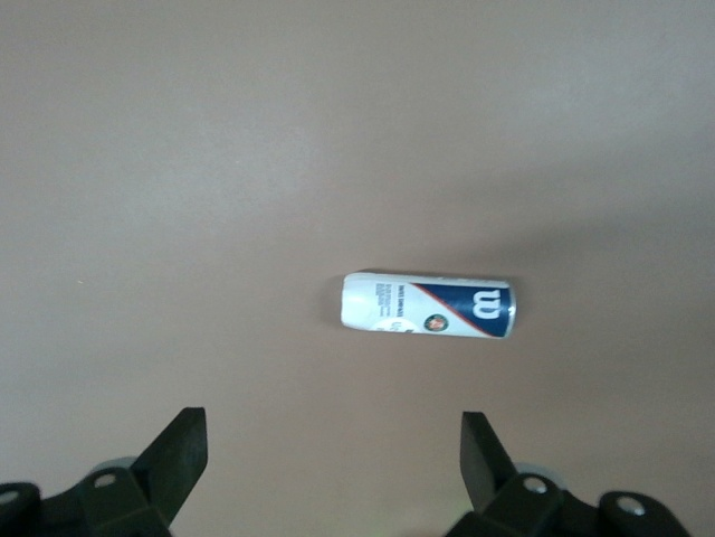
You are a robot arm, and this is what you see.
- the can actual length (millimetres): 215
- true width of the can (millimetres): 71
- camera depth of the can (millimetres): 529
